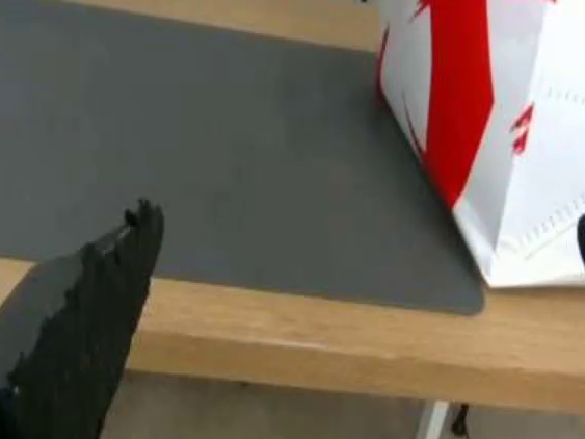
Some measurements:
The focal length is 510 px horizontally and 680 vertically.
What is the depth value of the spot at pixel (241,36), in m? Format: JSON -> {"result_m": 0.597}
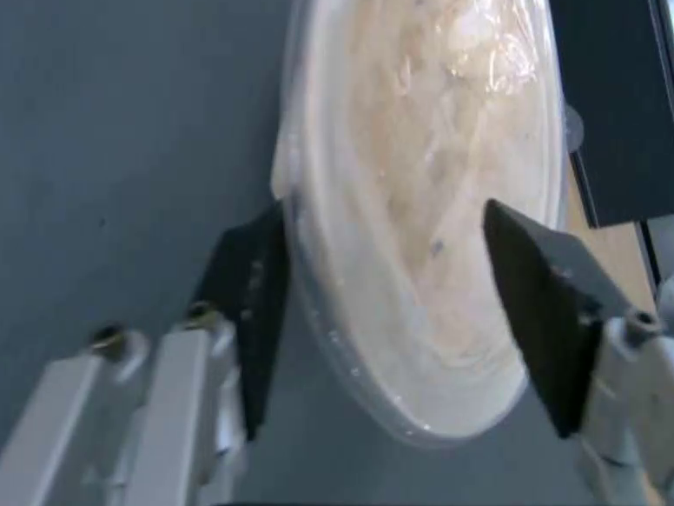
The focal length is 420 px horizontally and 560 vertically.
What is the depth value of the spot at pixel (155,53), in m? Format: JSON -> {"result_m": 0.146}
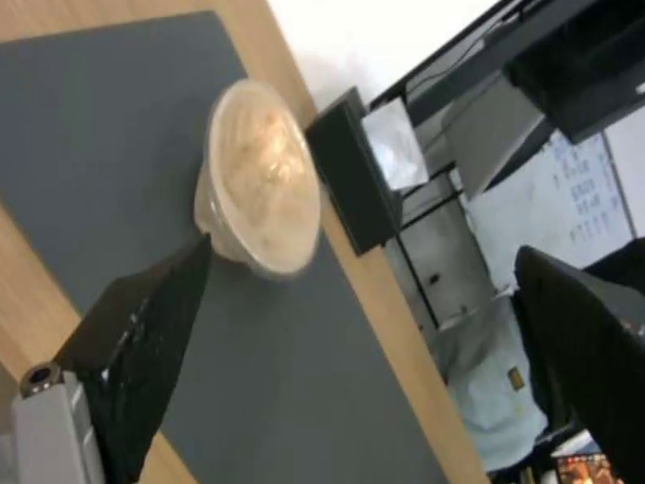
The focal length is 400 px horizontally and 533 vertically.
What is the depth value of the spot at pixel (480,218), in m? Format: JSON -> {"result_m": 2.728}
